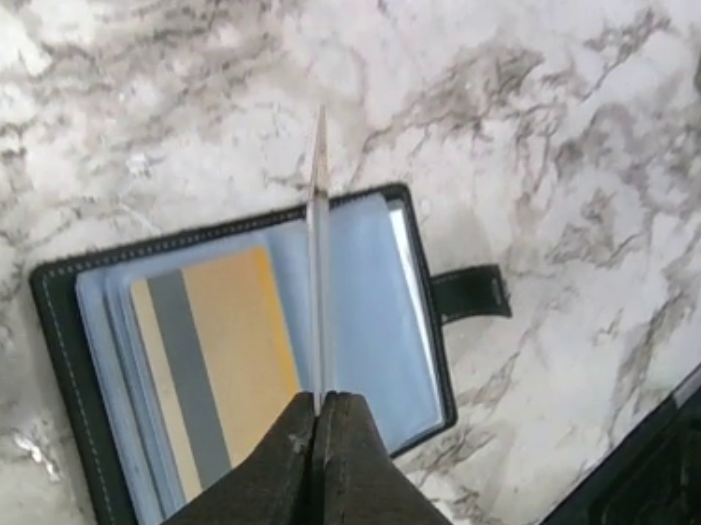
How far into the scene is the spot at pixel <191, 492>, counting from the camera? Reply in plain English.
The camera is 9.6 inches from the spot at pixel <191, 492>.
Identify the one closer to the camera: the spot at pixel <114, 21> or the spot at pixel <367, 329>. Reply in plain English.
The spot at pixel <114, 21> is closer.
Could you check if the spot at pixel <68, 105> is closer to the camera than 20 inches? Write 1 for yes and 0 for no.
1
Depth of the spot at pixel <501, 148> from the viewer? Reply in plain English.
It's about 15.0 inches away.
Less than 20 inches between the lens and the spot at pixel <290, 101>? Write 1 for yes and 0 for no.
1
